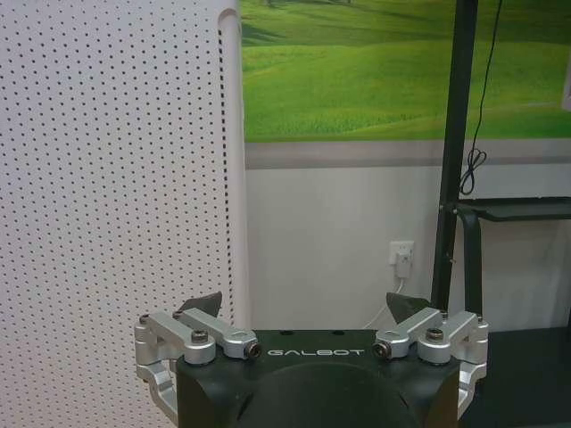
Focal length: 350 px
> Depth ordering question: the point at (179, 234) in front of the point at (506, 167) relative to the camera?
yes
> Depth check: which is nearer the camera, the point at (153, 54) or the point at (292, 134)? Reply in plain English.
the point at (153, 54)
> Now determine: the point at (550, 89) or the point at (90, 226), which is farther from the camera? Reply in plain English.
The point at (550, 89) is more distant.
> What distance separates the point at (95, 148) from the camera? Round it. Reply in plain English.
Maybe 58 cm.
